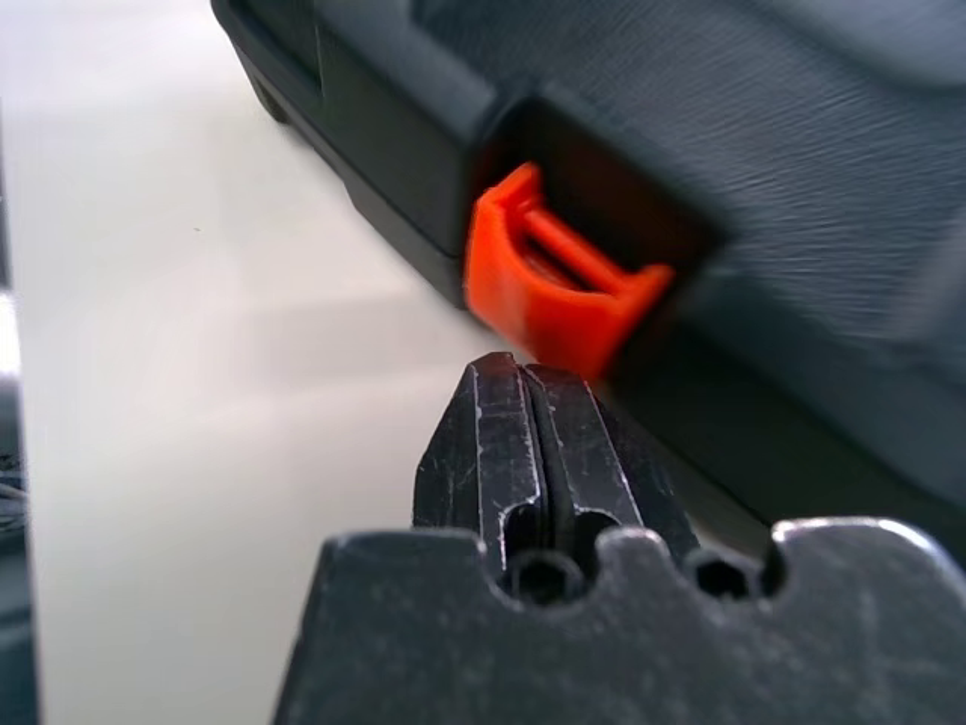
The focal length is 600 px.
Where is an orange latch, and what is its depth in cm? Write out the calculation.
Location: (556, 284)
Edge pixels: (503, 335), (579, 236)
Size in the image = √((579 − 503)² + (335 − 236)²) = 125 px
Physical size ≈ 2.0 cm
Distance from the camera = focal length × physical size ÷ size in the image = 600 × 2.0 ÷ 125 = 9.6 cm
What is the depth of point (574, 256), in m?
0.089
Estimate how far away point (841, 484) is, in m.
0.076
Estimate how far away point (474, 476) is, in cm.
6.5
